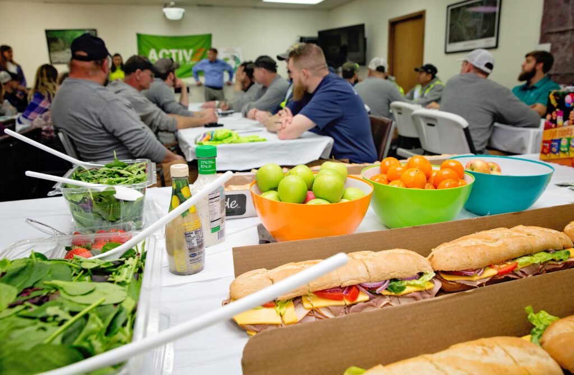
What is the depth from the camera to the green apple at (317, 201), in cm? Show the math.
Opposite edges: (305, 202), (330, 202)
Real size across the view ≈ 6.3 cm
Size in the image = 330 − 305 = 25 px
Focal length ≈ 370 px
Depth = focal length × real size ÷ size in the image = 370 × 6.3 ÷ 25 = 93.2 cm
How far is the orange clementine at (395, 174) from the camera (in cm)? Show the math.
Opposite edges: (387, 172), (403, 172)
Real size across the view ≈ 4.7 cm
Size in the image = 403 − 387 = 16 px
Depth = focal length × real size ÷ size in the image = 370 × 4.7 ÷ 16 = 108.7 cm
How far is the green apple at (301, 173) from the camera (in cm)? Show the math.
Opposite edges: (288, 172), (312, 189)
Real size across the view ≈ 8.2 cm
Size in the image = √((312 − 288)² + (189 − 172)²) = 29 px
Depth = focal length × real size ÷ size in the image = 370 × 8.2 ÷ 29 = 104.6 cm
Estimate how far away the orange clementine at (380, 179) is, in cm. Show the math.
Opposite edges: (370, 177), (389, 182)
Real size across the view ≈ 5.7 cm
Size in the image = √((389 − 370)² + (182 − 177)²) = 20 px
Depth = focal length × real size ÷ size in the image = 370 × 5.7 ÷ 20 = 105.5 cm
